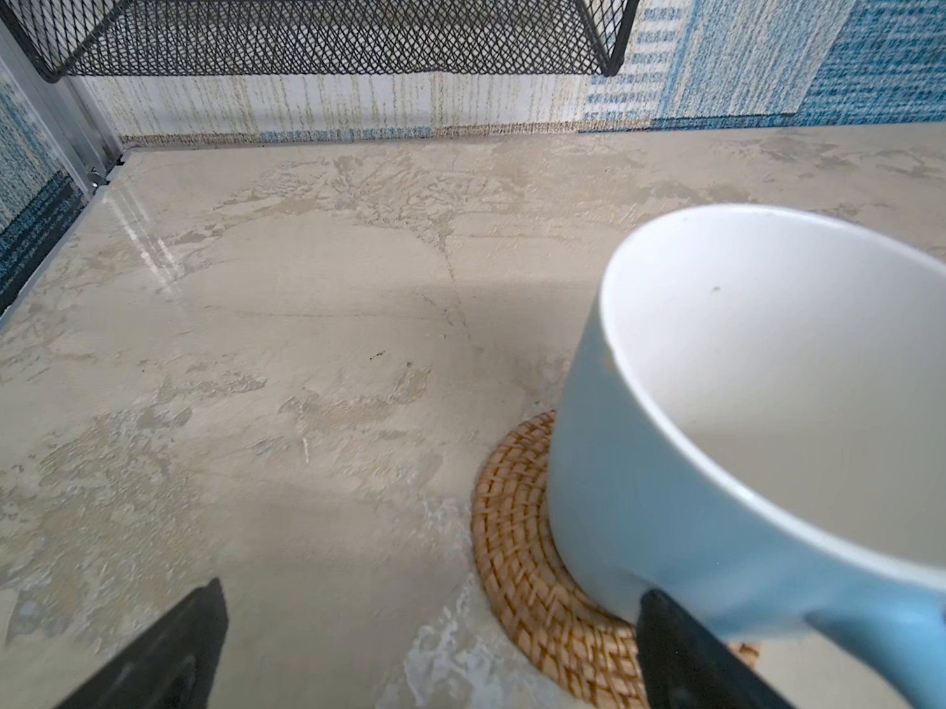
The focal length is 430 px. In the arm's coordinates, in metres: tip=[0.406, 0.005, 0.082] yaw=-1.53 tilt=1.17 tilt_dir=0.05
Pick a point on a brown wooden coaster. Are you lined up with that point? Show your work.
Brown wooden coaster: pixel (578, 643)
Spot straight below the gripper: (438, 662)
Gap right in the image ≈ 0.046 m
Gap up in the image ≈ 0.004 m
Image right, in the arm's axes = (cos(yaw), sin(yaw)) = (cos(-1.53), sin(-1.53)) = (0.041, -0.999)
Image up, in the arm's axes = (-sin(yaw), cos(yaw)) = (0.999, 0.041)
Move = gap right × image right + gap up × image up = 0.046 × (0.041, -0.999) + 0.004 × (0.999, 0.041) = (0.006, -0.046) m
Goal = tip + move = (0.406, 0.005) + (0.006, -0.046) = (0.412, -0.041) m
Distance to move = √(0.006² + (-0.046)²) = 0.046 m
Lined up (within 0.02 m)? 0.046 ≥ 0.02, so no
